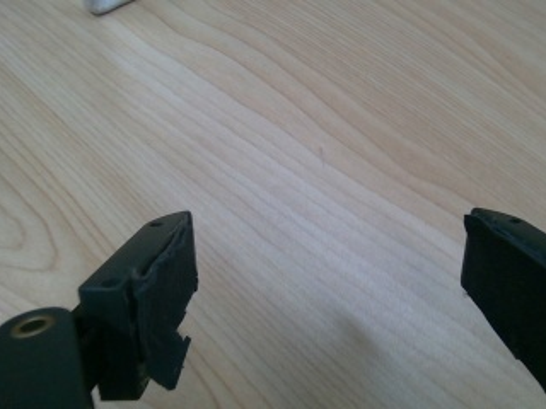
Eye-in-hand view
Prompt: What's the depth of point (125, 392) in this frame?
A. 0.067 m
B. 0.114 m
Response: A

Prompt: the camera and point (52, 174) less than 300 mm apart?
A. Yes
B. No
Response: A

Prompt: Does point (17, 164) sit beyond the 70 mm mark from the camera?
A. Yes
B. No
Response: A

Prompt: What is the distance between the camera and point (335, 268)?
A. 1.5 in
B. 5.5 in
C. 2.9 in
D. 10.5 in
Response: B

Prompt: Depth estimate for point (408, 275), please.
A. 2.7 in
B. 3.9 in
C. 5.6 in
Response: C

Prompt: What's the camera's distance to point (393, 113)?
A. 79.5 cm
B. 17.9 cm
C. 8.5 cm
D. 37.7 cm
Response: B

